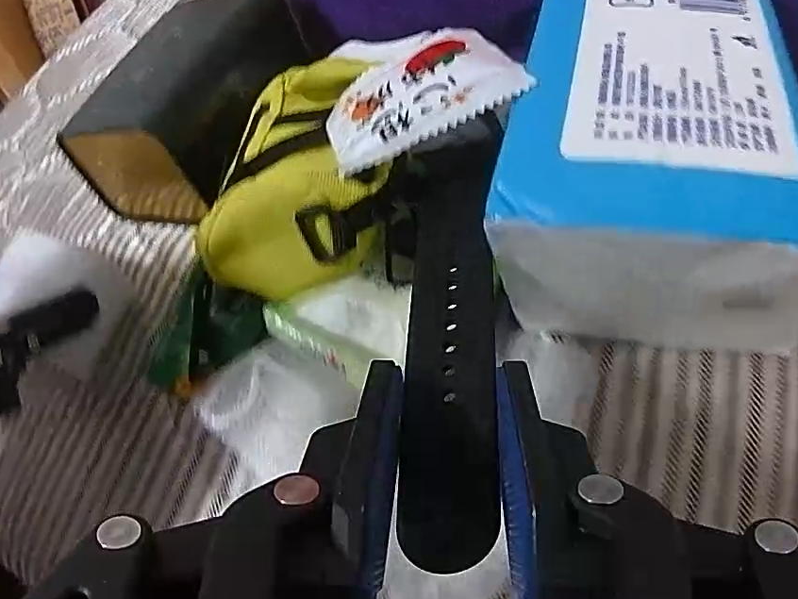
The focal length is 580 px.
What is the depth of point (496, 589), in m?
0.136
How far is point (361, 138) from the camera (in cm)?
18.3
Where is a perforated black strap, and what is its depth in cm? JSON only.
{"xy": [451, 343], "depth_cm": 13.1}
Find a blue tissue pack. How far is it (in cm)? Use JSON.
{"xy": [673, 116], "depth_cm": 14.6}
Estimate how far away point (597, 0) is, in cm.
19.1
